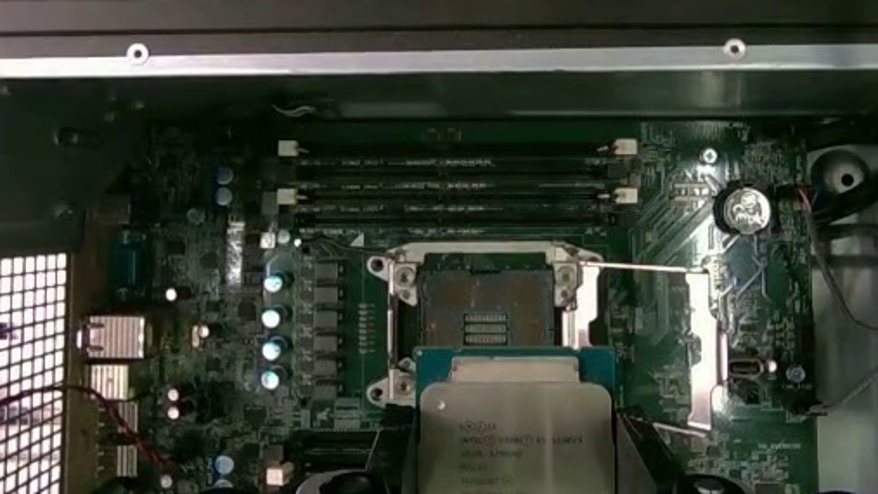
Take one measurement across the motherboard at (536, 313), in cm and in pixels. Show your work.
Real span ≈ 30.0 cm
Edge pixels: (110, 308), (811, 317)
Span in the image = √((811 - 110)² + (317 - 308)²) = 701 px
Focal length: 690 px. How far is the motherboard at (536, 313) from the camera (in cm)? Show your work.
Depth = focal length · real span / span in the image = 690 · 30.0 / 701 = 29.5 cm
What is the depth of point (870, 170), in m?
0.319
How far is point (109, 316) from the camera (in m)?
0.273
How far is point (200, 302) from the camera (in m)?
0.302
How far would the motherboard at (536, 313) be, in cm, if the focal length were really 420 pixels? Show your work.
Depth = focal length · real span / span in the image = 420 · 30.0 / 701 = 18.0 cm
